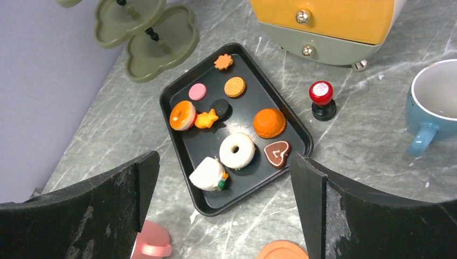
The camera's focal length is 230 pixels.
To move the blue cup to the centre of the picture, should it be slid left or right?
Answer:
left
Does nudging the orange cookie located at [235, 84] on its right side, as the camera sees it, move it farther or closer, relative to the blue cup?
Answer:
farther
